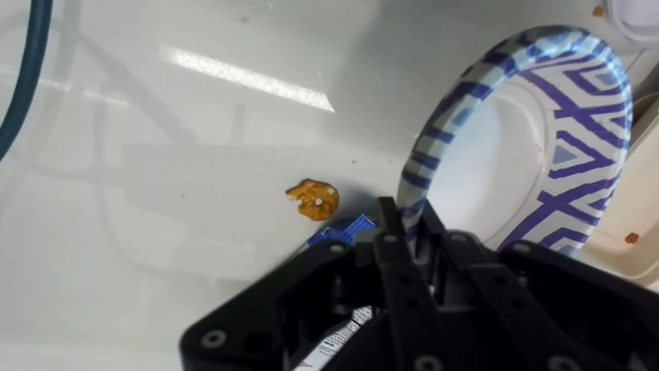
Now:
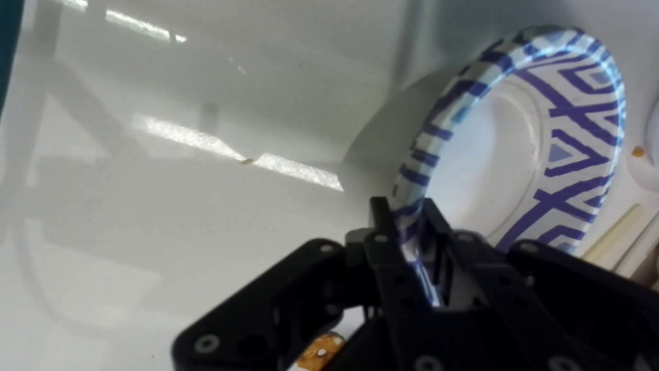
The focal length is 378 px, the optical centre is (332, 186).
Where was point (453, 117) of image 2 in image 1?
moved
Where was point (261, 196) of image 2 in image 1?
[261, 54]
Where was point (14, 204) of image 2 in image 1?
[74, 58]
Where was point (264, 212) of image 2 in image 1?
[265, 68]
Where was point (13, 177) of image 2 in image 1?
[71, 35]
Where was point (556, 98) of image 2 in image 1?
moved
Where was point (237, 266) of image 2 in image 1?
[246, 118]
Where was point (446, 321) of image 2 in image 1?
on the gripper
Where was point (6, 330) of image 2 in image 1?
[77, 167]
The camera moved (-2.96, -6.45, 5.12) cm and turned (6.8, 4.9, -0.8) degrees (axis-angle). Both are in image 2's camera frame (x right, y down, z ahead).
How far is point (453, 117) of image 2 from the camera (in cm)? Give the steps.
Match in image 1: it moved, so can't triangulate
Depth by eye ≈ 14.3 cm
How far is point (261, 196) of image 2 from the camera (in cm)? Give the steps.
Match in image 1: (261, 54)
Lens distortion: small
With the camera's turn undone = (261, 54) rotated by (-6.8, -4.9, 0.8) degrees = (231, 99)
Disparity in y = 99 − 196 = -97 px
Pixels from centre = 99 − 186 = -87 px
Depth = (focal length × move down − pixels from centre × move ahead) ÷ disparity = (378 × (-6.45) − (-87) × 5.12) ÷ (-97) = (-2438.1 − (-445.44)) ÷ (-97) = -1992.66 ÷ (-97) = 20.5 cm
